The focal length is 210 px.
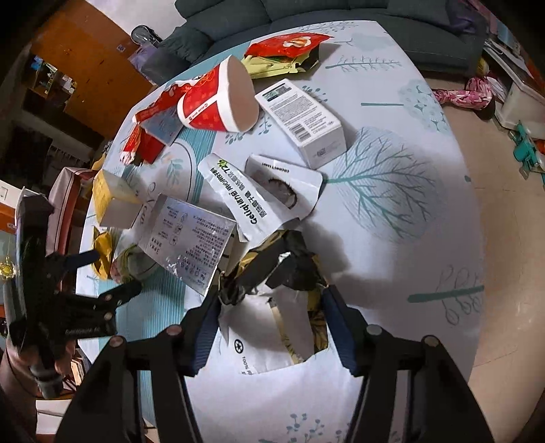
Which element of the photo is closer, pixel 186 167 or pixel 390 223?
pixel 390 223

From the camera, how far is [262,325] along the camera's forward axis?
0.305ft

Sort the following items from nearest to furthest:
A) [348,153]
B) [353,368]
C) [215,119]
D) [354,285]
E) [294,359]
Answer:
[353,368]
[294,359]
[354,285]
[348,153]
[215,119]

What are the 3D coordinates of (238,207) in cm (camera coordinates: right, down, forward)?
(-2.4, -1.9, 14.1)

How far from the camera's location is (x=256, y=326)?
0.094 m

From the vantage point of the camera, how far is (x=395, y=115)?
0.468 ft

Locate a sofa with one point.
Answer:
(332, 12)

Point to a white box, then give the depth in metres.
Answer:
(300, 119), 0.135 metres

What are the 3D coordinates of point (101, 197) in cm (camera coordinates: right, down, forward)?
(-23.4, -5.1, 20.9)

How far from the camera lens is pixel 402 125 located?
139 millimetres

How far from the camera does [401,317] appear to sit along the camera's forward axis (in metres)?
0.111

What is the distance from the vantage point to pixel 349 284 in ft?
0.426

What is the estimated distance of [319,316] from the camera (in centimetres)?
10.8

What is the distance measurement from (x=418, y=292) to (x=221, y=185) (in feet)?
0.515

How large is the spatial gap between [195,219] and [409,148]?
18.8 cm

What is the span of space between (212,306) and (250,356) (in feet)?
0.111

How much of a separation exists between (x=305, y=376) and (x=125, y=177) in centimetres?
38.5

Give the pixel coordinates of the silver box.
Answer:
(191,234)

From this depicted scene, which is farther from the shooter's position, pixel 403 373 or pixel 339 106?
pixel 339 106

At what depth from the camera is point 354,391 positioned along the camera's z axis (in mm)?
108
